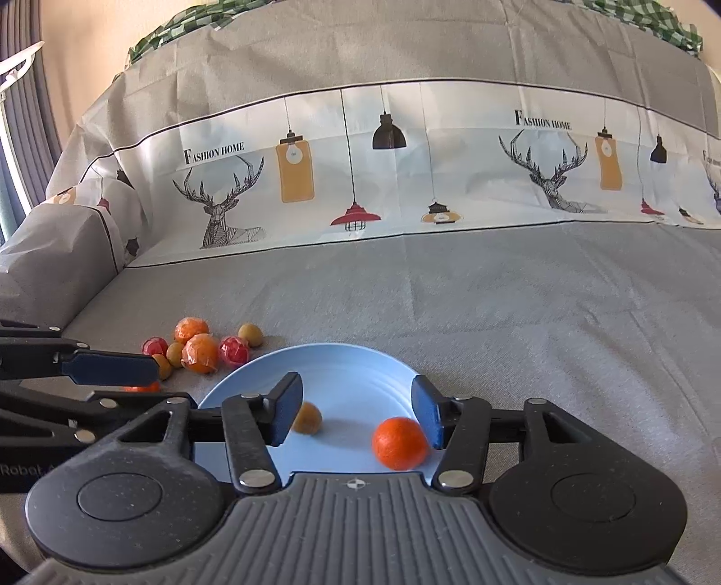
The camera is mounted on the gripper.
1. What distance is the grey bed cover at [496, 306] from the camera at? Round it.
About 0.34 m.
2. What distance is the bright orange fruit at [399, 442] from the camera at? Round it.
About 0.20 m.
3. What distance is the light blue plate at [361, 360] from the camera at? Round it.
About 0.28 m.
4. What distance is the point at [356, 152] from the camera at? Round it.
About 0.54 m.
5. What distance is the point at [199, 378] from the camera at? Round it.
About 0.31 m.
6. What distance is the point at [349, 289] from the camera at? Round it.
About 0.40 m.
